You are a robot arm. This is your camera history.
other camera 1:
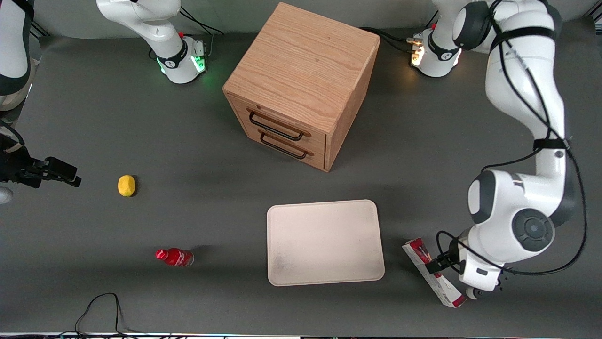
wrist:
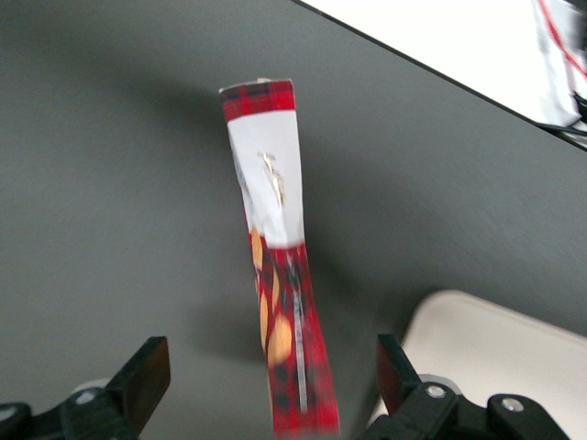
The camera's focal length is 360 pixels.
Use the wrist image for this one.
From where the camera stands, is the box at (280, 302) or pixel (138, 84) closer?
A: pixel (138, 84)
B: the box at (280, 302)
B: the box at (280, 302)
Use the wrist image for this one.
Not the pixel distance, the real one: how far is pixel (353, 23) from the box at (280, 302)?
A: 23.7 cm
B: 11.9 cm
A: 23.7 cm
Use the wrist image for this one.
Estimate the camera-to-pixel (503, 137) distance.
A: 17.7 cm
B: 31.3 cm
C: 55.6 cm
B: 31.3 cm
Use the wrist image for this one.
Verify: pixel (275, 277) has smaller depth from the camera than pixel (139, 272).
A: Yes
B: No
A: Yes
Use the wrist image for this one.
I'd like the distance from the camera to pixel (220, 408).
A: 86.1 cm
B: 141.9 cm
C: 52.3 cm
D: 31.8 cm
D: 31.8 cm
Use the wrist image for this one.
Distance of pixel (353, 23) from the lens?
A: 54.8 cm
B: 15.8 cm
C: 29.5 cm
C: 29.5 cm
